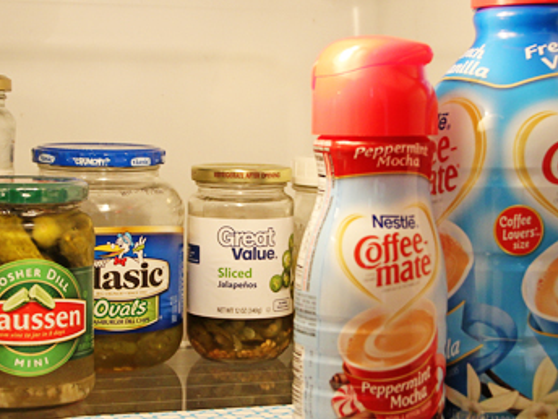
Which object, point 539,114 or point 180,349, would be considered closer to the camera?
point 539,114

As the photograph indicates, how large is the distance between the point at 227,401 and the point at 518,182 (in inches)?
12.6

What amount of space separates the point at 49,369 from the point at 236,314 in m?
0.22

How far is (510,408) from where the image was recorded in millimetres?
667

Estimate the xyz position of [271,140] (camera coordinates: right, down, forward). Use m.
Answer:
(-0.01, -0.08, 1.17)

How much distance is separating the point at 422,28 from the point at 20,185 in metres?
0.55

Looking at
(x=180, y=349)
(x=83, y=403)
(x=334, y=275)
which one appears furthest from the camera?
(x=180, y=349)

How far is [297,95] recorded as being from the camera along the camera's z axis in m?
1.17

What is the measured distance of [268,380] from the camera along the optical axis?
34.5 inches

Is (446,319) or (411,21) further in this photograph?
(411,21)

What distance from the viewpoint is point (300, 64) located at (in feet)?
3.84

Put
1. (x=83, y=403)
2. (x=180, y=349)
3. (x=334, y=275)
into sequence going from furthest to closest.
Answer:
(x=180, y=349) > (x=83, y=403) > (x=334, y=275)

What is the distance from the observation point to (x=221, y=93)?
114 cm

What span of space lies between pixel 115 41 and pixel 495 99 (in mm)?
556

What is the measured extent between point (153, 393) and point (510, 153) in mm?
379

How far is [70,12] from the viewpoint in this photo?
41.9 inches

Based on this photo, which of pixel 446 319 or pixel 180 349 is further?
pixel 180 349

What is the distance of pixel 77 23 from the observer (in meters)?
1.07

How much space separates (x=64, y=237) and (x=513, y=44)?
357mm

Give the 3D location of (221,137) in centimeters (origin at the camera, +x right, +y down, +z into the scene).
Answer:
(-7, -9, 115)

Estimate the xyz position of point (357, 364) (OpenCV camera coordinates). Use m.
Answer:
(0.05, 0.10, 0.63)

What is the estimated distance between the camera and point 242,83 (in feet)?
3.76

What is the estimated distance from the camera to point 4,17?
3.39 feet
